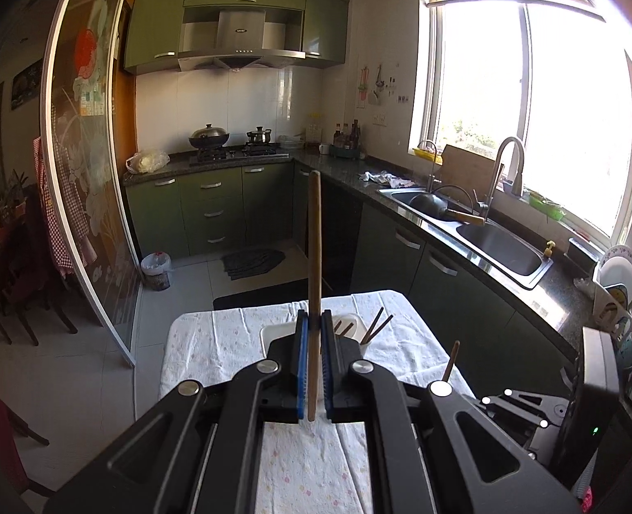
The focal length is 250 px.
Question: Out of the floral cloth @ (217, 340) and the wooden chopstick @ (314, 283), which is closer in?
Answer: In the depth comparison of the floral cloth @ (217, 340) and the wooden chopstick @ (314, 283), the closer one is the wooden chopstick.

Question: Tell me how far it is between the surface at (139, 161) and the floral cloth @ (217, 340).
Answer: The distance of the surface at (139, 161) from the floral cloth @ (217, 340) is about 1580 millimeters.

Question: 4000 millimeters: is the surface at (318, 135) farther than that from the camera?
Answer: No.

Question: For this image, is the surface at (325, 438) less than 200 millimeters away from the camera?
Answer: No.

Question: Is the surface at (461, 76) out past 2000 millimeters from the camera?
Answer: No.

